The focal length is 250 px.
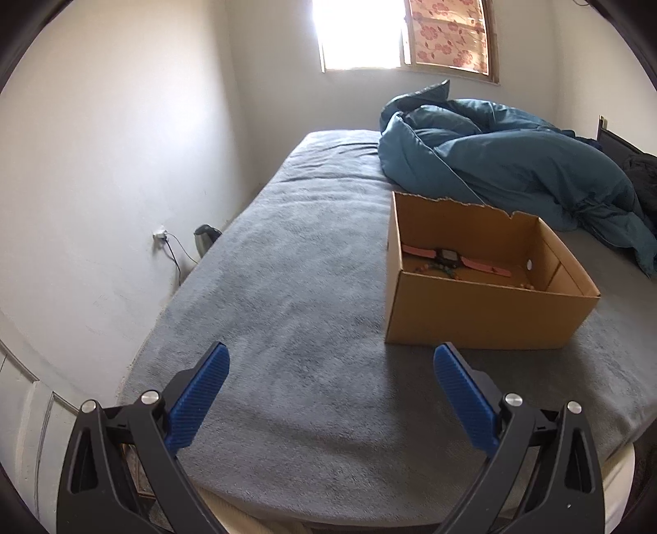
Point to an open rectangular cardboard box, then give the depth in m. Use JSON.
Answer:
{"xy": [481, 316], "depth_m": 0.232}

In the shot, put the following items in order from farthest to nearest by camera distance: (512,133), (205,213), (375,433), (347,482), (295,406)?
(205,213), (512,133), (295,406), (375,433), (347,482)

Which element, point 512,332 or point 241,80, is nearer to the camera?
point 512,332

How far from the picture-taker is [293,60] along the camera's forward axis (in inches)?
53.83

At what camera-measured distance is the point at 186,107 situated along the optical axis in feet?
3.483

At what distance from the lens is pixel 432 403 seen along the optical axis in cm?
22.3

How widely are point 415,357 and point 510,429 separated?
0.756 feet

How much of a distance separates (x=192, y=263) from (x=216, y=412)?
1.322m

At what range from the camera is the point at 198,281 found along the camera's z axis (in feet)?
1.301

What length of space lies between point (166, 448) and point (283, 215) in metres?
0.556

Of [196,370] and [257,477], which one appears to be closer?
[196,370]

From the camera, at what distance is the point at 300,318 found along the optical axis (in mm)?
325

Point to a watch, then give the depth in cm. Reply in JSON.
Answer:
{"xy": [448, 257], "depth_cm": 39.8}

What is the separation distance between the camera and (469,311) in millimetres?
230

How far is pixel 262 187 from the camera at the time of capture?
7.071 feet

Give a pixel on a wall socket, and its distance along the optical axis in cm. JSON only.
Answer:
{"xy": [159, 235], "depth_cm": 102.0}

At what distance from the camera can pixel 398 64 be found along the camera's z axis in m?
1.329

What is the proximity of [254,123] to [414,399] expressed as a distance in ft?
7.169

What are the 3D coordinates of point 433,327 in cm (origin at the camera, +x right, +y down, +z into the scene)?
(11.5, 5.6, 25.6)

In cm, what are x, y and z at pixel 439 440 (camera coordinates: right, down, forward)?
(10.9, 16.2, 19.2)
